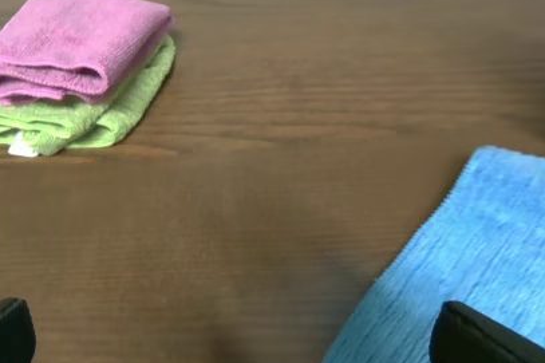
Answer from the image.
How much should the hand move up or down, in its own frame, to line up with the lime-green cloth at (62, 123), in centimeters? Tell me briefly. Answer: You'd move 3.4 centimeters down.
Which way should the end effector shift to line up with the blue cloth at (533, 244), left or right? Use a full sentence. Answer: From the hand's current position, the blue cloth at (533, 244) is to the right.
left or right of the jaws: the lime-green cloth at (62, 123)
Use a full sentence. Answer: In the photo, the lime-green cloth at (62, 123) is found to the left of the gripper.
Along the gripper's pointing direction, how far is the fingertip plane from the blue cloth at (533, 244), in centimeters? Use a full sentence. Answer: The forward offset of the blue cloth at (533, 244) from the gripper's fingertips along the gripper's axis is 12.8 centimeters.
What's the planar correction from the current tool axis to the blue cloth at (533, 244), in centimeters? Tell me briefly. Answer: The gripper should go 17.2 centimeters right and 7.2 centimeters down.
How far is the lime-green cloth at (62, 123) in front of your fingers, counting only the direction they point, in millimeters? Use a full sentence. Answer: Moving straight along its axis, the tool tip reaches the level of the lime-green cloth at (62, 123) after 219 millimeters.
